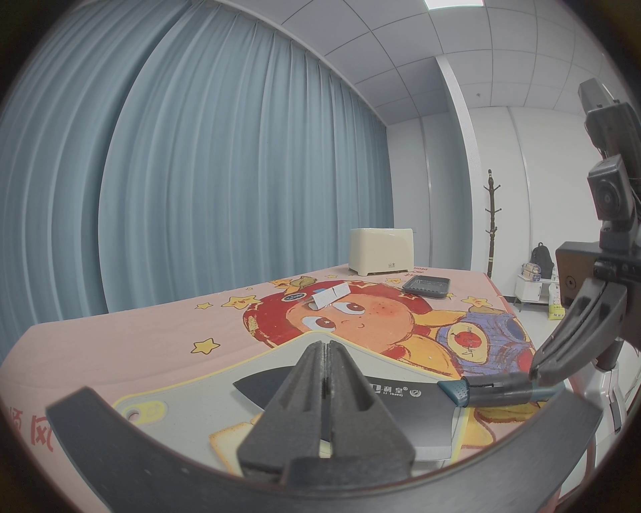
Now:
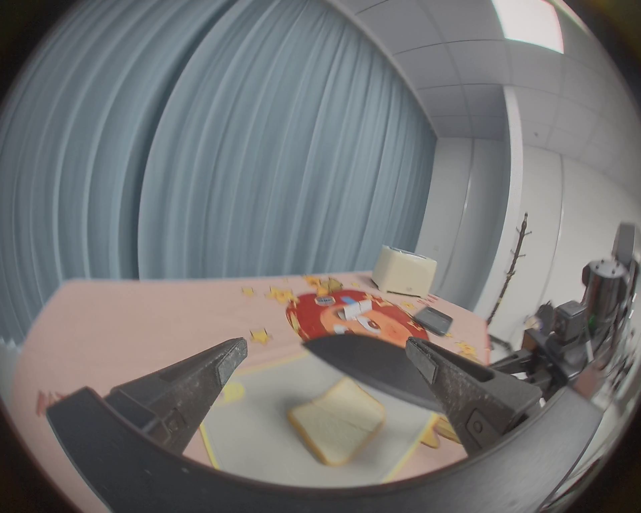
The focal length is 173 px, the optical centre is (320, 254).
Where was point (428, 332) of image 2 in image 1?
[425, 298]
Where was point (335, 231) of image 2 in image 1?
[306, 236]
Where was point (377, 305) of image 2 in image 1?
[358, 288]
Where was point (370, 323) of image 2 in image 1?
[350, 306]
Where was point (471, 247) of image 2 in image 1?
[447, 218]
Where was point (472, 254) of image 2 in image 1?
[451, 225]
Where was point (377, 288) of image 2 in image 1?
[356, 273]
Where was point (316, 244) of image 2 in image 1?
[290, 254]
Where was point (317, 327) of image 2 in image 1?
[280, 325]
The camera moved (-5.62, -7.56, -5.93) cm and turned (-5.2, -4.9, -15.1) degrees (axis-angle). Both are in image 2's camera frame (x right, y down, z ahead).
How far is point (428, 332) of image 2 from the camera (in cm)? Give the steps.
Match in image 1: (425, 298)
Lens distortion: too large to triangulate
Estimated depth ≈ 38.1 cm
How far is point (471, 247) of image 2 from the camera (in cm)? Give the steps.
Match in image 1: (447, 218)
Lens distortion: too large to triangulate
Estimated depth ≈ 198.0 cm
